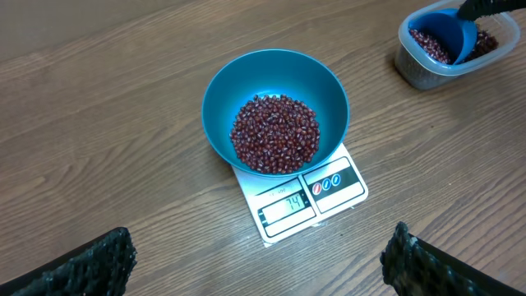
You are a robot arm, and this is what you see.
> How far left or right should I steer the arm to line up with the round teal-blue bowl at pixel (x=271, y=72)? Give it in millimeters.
I'd say 10 millimeters right.
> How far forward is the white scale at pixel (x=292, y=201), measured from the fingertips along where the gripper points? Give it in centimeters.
About 20.9 centimeters, forward only.
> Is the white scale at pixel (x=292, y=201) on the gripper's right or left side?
Hmm, right.
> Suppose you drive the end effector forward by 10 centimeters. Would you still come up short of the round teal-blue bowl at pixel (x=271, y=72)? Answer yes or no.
Yes.
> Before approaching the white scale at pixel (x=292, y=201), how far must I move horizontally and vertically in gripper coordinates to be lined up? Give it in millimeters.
Move 38 millimeters right and 141 millimeters down.
